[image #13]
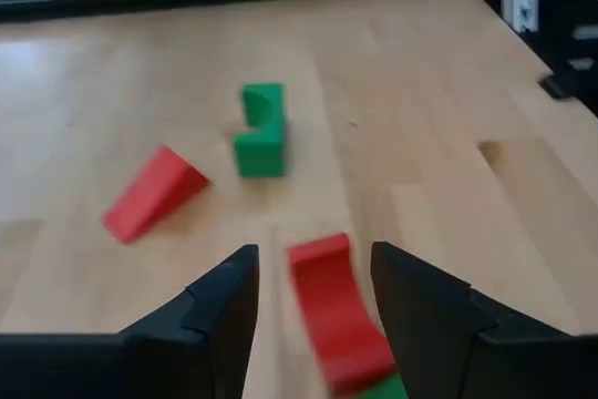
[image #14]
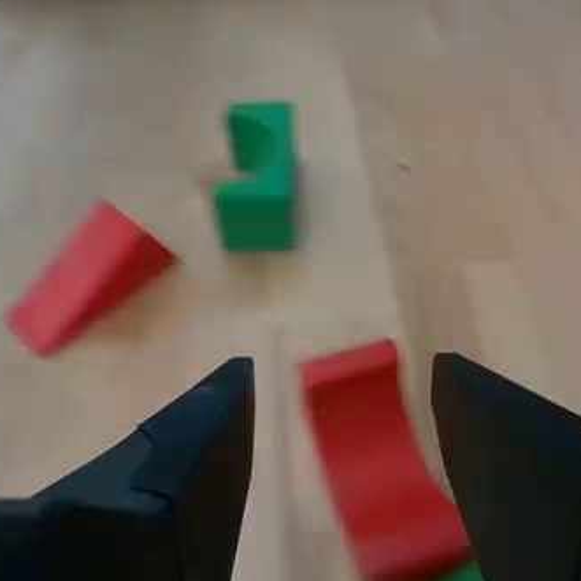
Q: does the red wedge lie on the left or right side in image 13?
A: left
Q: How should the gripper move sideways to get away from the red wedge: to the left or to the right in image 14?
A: right
